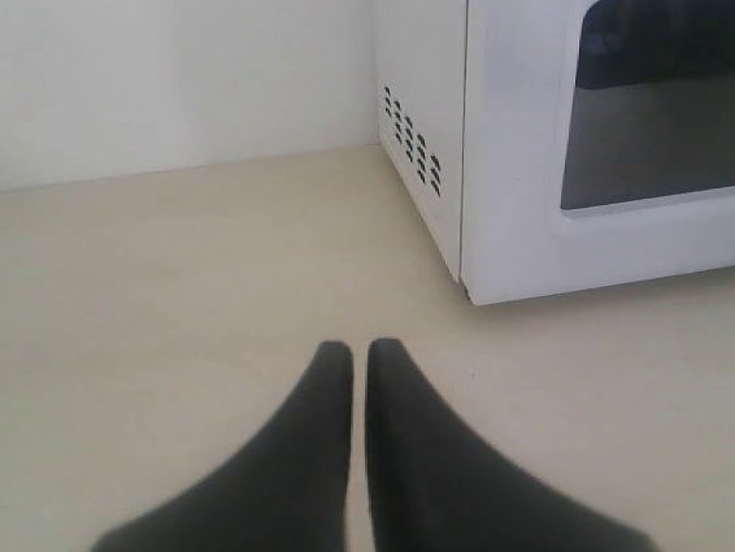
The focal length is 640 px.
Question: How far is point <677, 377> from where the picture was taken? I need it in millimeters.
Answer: Point <677, 377> sits about 379 mm away.

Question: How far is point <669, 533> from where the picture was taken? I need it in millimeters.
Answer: Point <669, 533> sits about 301 mm away.

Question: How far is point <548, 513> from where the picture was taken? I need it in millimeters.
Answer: Point <548, 513> sits about 63 mm away.

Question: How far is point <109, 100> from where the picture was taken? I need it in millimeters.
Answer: Point <109, 100> sits about 584 mm away.

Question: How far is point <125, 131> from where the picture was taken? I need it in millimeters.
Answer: Point <125, 131> sits about 605 mm away.

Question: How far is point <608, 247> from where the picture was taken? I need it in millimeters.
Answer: Point <608, 247> sits about 401 mm away.

